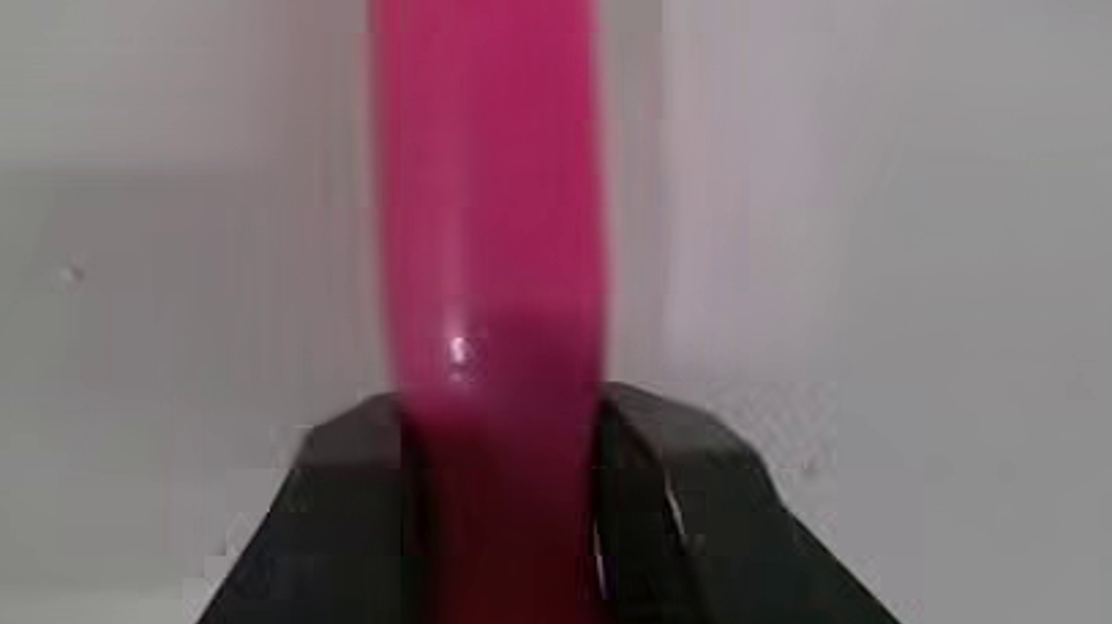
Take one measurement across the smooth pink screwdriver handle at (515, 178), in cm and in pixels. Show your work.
Physical size ≈ 1.9 cm
Edges: (382, 184), (597, 175)
Size in the image = sqrt((597 - 382)^2 + (184 - 175)^2) = 215 px
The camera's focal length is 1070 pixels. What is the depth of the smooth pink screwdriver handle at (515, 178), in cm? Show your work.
Distance from the camera = focal length * physical size / size in the image = 1070 * 1.9 / 215 = 9.5 cm
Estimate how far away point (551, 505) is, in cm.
8.9
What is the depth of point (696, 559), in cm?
6.9
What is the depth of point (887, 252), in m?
0.114
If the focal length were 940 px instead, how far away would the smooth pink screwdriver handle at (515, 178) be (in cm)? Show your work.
Distance from the camera = focal length * physical size / size in the image = 940 * 1.9 / 215 = 8.3 cm
